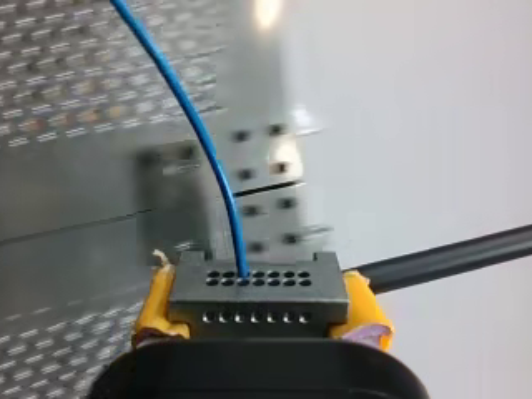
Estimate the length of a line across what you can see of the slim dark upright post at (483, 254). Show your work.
True size ≈ 2.8 cm
Opposite edges: (479, 237), (486, 266)
Size in the image = sqrt((486 - 479)^2 + (266 - 237)^2) = 30 px
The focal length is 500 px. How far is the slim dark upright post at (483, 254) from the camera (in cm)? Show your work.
Distance = focal length * true size / size in the image = 500 * 2.8 / 30 = 46.7 cm
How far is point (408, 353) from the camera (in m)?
0.479
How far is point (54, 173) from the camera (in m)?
0.370
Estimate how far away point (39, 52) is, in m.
0.360
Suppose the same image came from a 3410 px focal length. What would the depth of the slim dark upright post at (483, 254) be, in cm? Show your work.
Distance = focal length * true size / size in the image = 3410 * 2.8 / 30 = 318.3 cm
